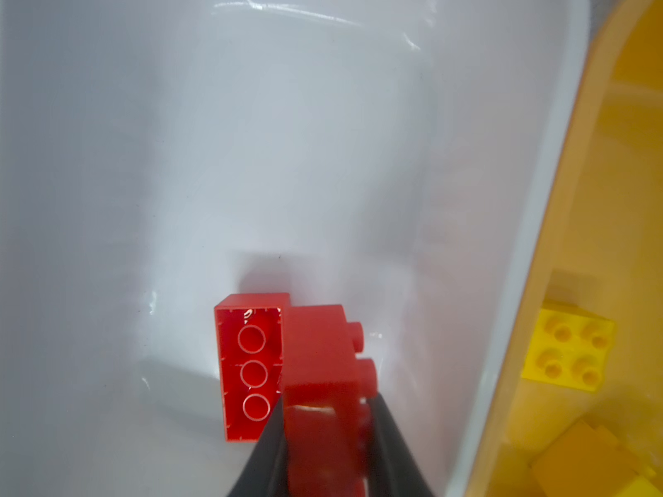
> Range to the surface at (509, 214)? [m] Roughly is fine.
0.08 metres.
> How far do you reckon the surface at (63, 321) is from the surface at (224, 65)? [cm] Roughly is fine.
13 centimetres.
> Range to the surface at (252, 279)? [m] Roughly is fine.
0.15 metres.
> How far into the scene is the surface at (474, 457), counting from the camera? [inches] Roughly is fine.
3 inches.
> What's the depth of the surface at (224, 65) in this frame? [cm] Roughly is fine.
13 centimetres.
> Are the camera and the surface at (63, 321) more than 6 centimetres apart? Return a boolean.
True
